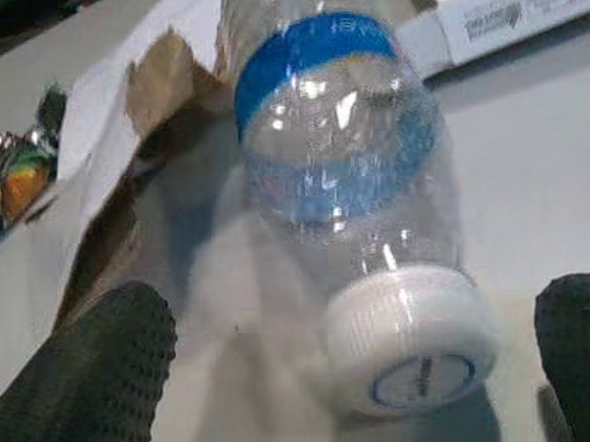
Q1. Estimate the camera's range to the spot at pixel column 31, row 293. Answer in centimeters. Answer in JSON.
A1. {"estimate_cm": 18.9}

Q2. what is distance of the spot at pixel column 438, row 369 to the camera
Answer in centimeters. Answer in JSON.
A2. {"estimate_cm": 9.6}

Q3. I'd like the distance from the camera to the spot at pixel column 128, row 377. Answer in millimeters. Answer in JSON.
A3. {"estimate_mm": 79}

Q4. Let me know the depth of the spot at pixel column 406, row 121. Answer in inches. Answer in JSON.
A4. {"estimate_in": 4.8}

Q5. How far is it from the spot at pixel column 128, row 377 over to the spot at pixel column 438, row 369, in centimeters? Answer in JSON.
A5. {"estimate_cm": 5.1}

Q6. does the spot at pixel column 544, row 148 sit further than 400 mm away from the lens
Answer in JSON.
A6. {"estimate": false}

